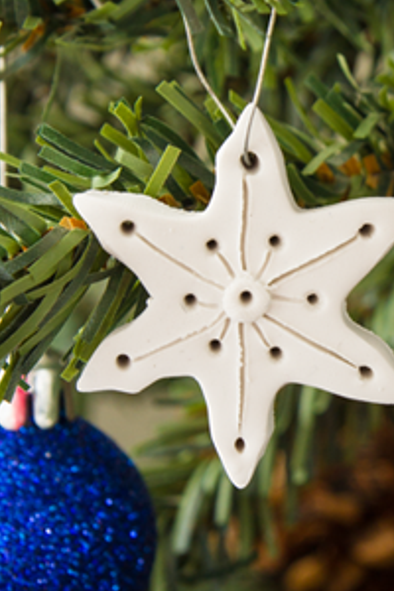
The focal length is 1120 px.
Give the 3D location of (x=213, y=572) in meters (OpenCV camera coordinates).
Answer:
(0.01, 0.09, 0.35)

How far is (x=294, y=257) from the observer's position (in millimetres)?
246

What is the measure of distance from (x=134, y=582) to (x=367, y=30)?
0.20m

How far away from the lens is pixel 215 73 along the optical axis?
302mm

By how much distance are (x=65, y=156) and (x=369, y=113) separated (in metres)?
0.08

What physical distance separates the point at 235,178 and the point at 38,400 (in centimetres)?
8

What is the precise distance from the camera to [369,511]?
0.52 metres

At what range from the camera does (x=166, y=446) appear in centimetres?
36

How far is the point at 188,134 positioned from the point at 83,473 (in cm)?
18

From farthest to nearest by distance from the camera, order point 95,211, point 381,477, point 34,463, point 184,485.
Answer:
point 381,477 > point 184,485 > point 34,463 > point 95,211

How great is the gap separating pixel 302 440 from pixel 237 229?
0.38 ft

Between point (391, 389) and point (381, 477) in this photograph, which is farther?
point (381, 477)

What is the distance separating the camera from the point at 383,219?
9.6 inches

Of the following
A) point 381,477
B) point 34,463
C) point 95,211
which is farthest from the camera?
point 381,477

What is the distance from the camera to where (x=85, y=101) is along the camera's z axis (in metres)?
0.38

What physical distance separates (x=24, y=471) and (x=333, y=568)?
274 millimetres

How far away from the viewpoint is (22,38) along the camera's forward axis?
276 mm

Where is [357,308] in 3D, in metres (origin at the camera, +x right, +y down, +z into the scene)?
(0.05, 0.00, 0.37)

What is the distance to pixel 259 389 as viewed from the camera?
25 cm

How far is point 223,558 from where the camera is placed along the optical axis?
1.18 ft

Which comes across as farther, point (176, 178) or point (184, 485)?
point (184, 485)

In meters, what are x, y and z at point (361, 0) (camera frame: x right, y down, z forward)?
(0.05, -0.09, 0.36)
